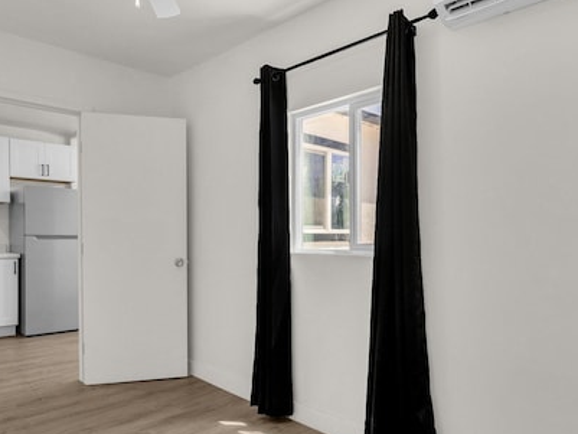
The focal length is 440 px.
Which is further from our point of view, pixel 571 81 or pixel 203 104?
pixel 203 104

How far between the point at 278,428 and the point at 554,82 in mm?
2328

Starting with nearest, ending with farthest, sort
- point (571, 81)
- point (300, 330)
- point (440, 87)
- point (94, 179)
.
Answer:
point (571, 81), point (440, 87), point (300, 330), point (94, 179)

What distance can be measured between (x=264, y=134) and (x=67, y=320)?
391cm

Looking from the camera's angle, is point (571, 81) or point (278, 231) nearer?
point (571, 81)

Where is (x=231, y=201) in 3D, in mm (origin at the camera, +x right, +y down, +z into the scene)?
(-447, -117, 3395)

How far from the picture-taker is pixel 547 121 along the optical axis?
6.11 feet

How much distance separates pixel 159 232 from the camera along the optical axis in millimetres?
3652

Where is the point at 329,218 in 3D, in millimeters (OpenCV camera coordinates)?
(254, 13, 2855)

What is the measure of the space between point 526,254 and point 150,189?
2784mm

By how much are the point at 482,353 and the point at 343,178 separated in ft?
4.15

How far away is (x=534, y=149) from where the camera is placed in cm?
189

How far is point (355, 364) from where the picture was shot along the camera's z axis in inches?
98.6

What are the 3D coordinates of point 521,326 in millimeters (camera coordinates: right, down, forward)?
(981, 467, 1909)

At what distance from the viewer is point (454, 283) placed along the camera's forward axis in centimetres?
212

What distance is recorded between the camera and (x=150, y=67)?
12.6 feet

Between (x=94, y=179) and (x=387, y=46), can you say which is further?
(x=94, y=179)

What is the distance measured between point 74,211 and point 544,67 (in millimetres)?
5190

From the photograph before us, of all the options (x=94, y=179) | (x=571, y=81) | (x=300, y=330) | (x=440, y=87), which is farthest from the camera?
(x=94, y=179)

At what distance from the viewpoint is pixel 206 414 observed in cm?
289

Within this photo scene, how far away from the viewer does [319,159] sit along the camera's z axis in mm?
2952

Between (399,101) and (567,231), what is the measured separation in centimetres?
92

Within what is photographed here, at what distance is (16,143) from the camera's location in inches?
213
